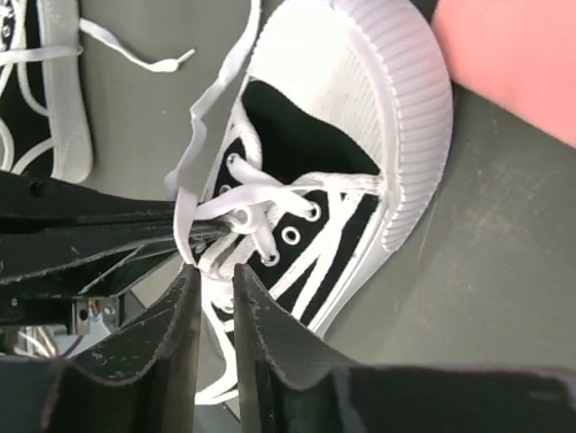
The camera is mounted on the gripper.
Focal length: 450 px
**Judged from the camera's view, is the sentence 'the shoe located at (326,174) is not on the gripper's right' false or true?**
false

**If this image were rotated 180 degrees, which side of the shoe would the gripper be on, left or right?**
right

